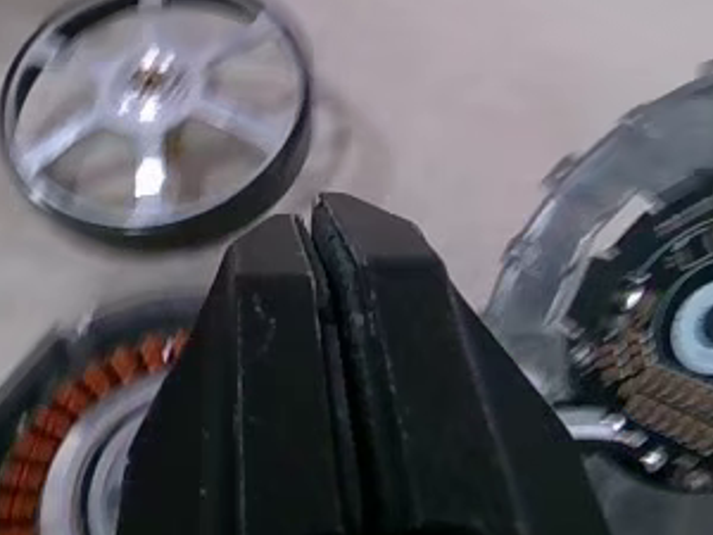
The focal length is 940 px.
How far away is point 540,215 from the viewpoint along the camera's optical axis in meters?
0.183

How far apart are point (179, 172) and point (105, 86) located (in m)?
0.033

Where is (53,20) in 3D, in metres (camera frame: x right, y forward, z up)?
(-0.086, 0.255, 0.070)

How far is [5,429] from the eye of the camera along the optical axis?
0.577 feet

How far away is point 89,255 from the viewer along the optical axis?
0.236 metres

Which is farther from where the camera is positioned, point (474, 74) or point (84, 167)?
point (474, 74)

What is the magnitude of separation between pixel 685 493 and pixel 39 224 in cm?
16.7

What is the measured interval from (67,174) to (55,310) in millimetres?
42

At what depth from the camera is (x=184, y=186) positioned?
24.1cm

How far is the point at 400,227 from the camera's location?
0.090m

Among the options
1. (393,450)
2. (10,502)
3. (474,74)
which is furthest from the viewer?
(474,74)

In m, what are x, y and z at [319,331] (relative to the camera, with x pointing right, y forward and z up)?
(-0.003, 0.074, -0.005)

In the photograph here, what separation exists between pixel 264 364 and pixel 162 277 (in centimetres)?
17.0

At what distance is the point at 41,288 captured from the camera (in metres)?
0.229

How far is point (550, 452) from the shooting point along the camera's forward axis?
0.229 feet

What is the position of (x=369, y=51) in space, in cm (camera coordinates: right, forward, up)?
(0.4, 30.7, 7.1)

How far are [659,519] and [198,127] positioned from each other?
0.519 ft

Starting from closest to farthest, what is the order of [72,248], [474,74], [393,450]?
[393,450]
[72,248]
[474,74]

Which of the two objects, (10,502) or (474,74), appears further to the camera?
(474,74)

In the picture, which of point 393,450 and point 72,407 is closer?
point 393,450

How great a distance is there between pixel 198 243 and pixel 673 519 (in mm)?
129

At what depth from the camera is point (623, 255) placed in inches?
6.74

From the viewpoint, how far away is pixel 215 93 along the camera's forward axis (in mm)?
251
